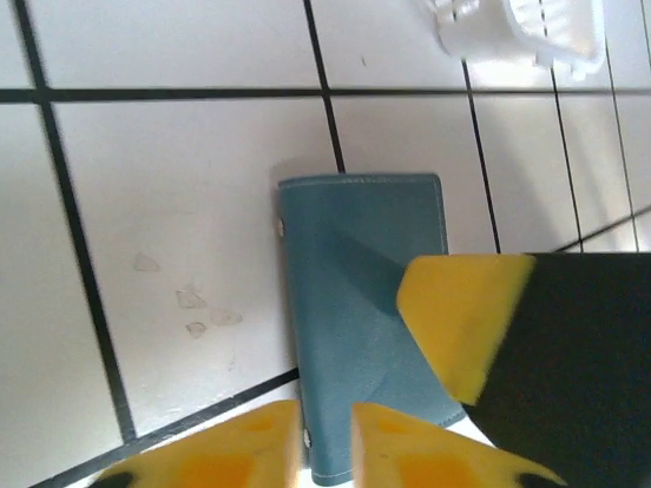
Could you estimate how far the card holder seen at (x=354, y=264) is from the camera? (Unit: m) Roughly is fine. 0.17
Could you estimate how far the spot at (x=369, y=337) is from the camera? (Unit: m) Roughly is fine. 0.17
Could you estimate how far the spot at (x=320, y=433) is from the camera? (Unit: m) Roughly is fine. 0.16
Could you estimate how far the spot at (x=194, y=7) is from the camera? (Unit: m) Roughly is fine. 0.15
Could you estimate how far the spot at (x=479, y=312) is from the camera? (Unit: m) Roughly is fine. 0.10
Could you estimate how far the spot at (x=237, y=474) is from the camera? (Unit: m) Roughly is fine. 0.07
